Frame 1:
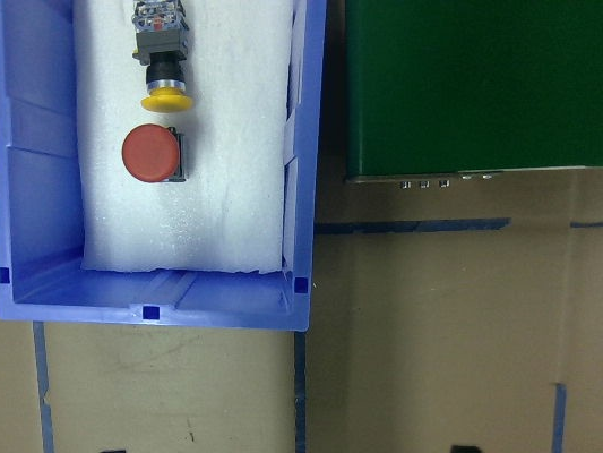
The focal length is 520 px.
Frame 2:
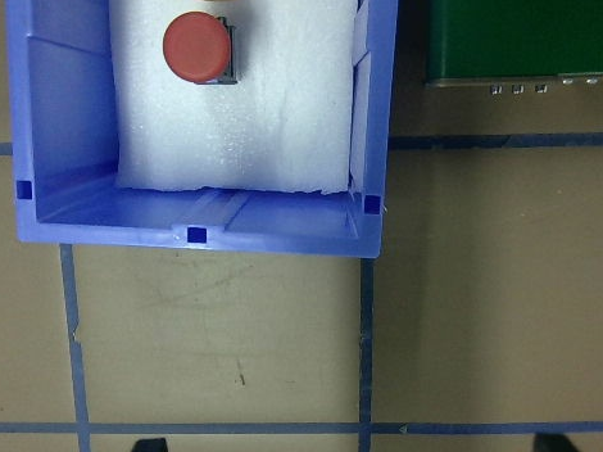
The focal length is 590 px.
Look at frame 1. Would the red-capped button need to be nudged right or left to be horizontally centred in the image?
Right.
